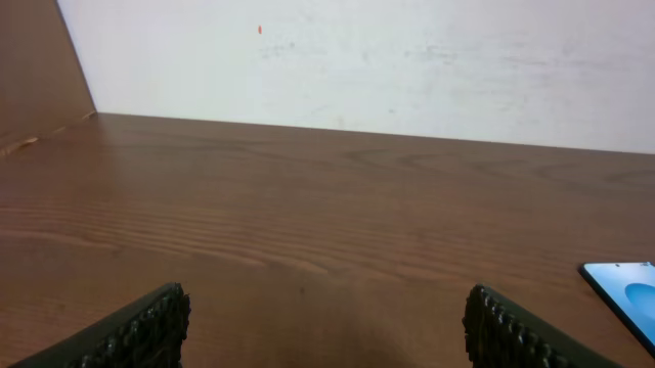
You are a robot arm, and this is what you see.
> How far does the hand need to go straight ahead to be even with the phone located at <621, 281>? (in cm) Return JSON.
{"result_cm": 16.7}
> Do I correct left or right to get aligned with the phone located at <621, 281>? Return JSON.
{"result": "right"}
